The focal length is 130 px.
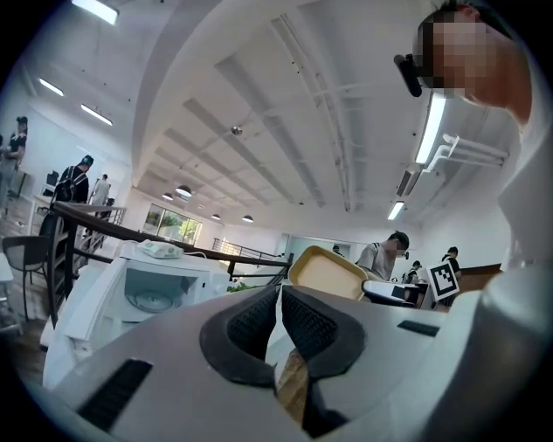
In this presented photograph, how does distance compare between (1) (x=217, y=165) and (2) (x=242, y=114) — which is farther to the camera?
(1) (x=217, y=165)

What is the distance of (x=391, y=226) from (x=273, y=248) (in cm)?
535.8

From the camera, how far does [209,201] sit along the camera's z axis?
7.31m

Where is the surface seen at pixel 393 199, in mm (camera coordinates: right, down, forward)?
(3879, -720, 3503)

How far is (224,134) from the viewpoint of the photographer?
10.098 ft

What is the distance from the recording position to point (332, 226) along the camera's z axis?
5479 millimetres

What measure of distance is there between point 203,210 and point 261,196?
355.2cm

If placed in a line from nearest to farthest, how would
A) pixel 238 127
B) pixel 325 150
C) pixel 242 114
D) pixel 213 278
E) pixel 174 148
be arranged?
pixel 213 278
pixel 238 127
pixel 242 114
pixel 325 150
pixel 174 148

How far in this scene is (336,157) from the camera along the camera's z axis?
8.912ft

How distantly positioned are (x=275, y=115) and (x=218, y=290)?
10.050 ft

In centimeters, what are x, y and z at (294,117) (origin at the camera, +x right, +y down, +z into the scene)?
(36.3, -209.2, 225.6)

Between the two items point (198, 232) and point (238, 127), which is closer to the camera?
point (238, 127)

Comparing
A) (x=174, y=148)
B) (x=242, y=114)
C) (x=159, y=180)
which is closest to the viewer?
(x=242, y=114)

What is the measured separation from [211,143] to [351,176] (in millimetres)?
4232

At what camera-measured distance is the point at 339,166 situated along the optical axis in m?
2.94

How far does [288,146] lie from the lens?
3087 mm

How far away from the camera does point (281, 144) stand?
2918mm

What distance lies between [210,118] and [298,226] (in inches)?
210.77

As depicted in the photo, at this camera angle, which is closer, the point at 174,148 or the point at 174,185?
the point at 174,148

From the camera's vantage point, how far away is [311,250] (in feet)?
1.09

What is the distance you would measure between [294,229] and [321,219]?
1.33 meters

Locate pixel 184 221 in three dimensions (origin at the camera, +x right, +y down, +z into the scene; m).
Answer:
(-5.265, 0.019, 6.734)

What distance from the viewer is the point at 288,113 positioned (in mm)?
2189
